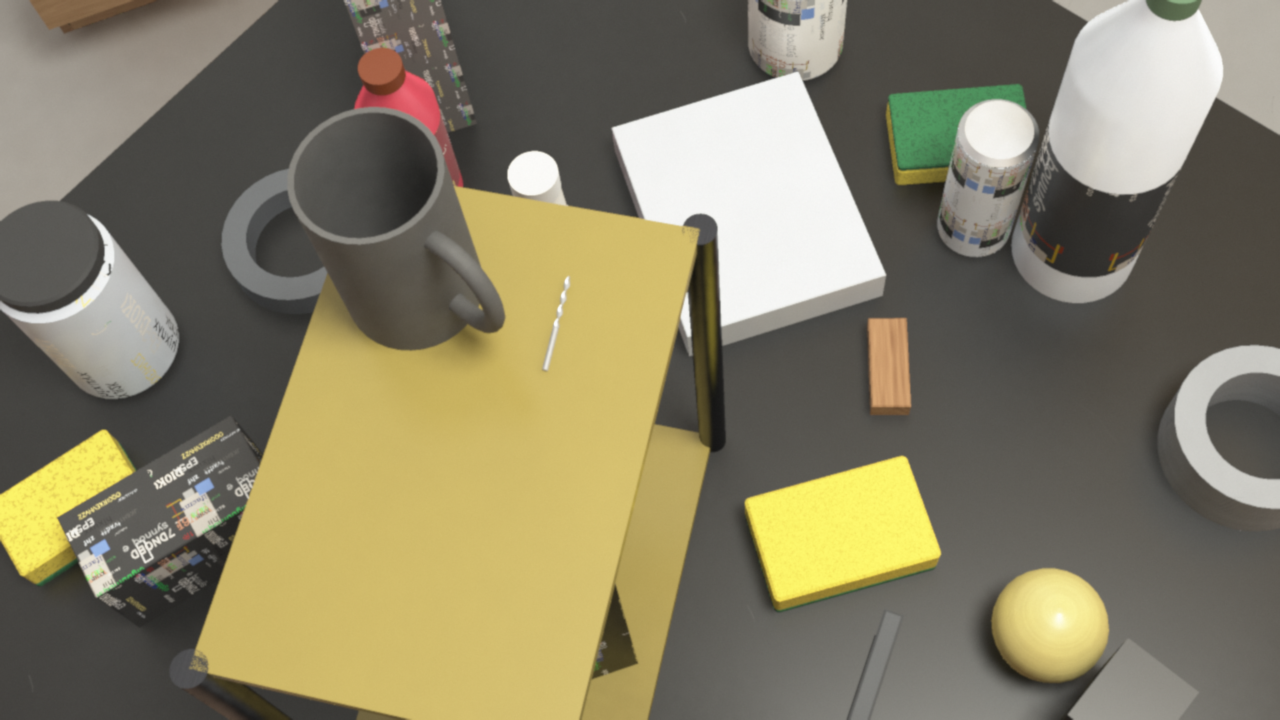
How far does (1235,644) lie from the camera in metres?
1.01

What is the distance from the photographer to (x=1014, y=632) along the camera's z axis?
3.172 ft

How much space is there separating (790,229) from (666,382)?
0.14 m

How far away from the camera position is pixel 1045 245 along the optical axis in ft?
3.52

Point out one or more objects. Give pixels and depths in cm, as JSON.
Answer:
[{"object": "box", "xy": [756, 203], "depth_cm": 113.1}]

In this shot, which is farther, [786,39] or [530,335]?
[786,39]

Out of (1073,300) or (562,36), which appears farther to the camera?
(562,36)

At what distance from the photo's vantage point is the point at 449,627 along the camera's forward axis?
0.74m

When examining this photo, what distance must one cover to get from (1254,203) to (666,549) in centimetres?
50.5

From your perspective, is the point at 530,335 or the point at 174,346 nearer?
the point at 530,335

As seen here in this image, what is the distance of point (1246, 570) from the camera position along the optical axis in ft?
3.39

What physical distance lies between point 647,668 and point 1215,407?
0.43 m

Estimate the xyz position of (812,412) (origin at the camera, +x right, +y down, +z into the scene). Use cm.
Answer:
(12.2, 3.7, 109.8)

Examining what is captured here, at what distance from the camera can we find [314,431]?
2.565 feet

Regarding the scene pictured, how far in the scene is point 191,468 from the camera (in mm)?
1025

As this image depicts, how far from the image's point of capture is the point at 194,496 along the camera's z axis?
1017 millimetres

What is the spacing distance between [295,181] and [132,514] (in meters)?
0.39

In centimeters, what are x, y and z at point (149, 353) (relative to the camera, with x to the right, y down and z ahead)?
(-34.9, -0.5, 110.7)
